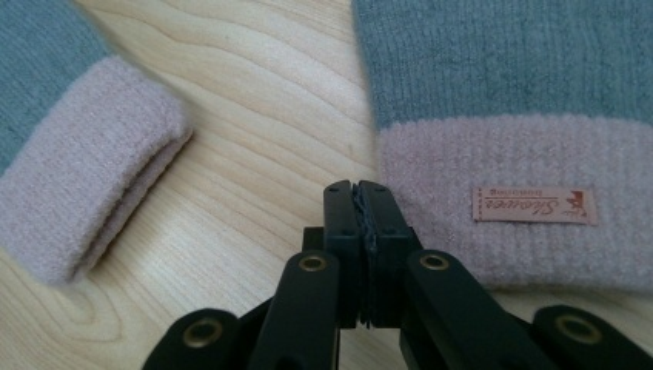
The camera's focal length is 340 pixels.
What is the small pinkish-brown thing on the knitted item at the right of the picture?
A label with writing on it

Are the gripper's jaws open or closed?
Closed, or nearly so

For a two-finger grasp, how wide is the cuff label at (535, 205)? Tell me briefly.
Best guess: 0.4 inches.

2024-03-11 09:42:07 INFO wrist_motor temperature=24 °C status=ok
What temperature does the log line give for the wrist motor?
24 °C

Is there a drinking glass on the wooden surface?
No, there is no drinking glass in view.

